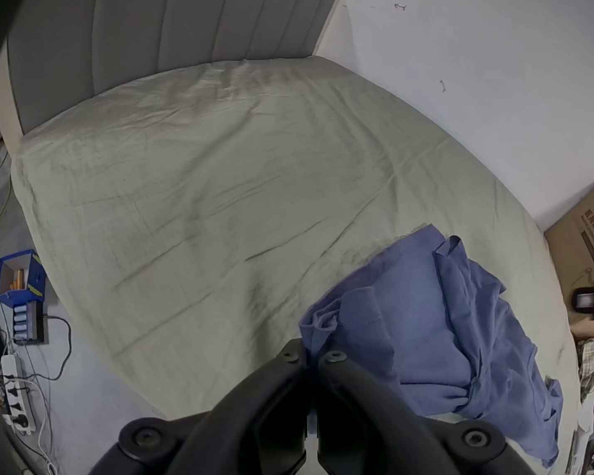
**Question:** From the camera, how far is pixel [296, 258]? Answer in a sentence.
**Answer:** That's 23.3 centimeters.

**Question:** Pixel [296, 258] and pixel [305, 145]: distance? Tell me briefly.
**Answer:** About 20.7 centimeters.

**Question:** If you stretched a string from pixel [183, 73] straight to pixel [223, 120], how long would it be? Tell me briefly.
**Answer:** Estimated: 24.7 centimeters.

